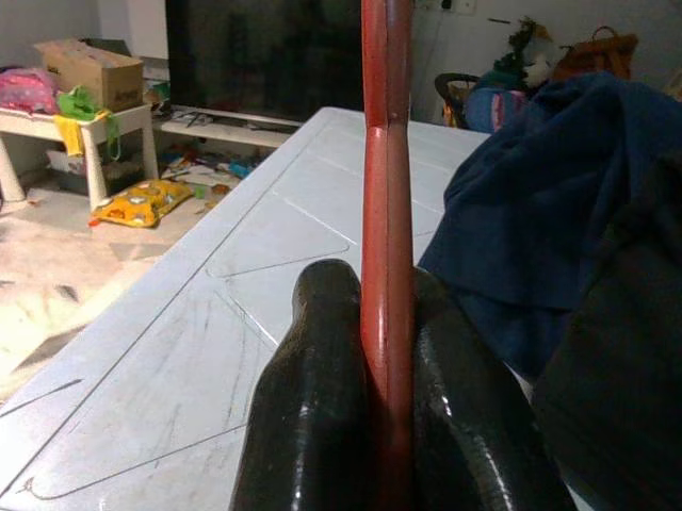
the spot at pixel x=460, y=238 camera distance: 266mm
estimated 3D distance, the spot at pixel x=165, y=336 to the bar near x=386, y=213: 189mm
the spot at pixel x=413, y=341 z distance from camera: 68mm
the spot at pixel x=280, y=366 depth estimate: 62mm
farther target (the spot at pixel x=165, y=336, the bar near x=386, y=213): the spot at pixel x=165, y=336
the spot at pixel x=627, y=142 camera range: 257mm
depth to the spot at pixel x=67, y=442: 169mm
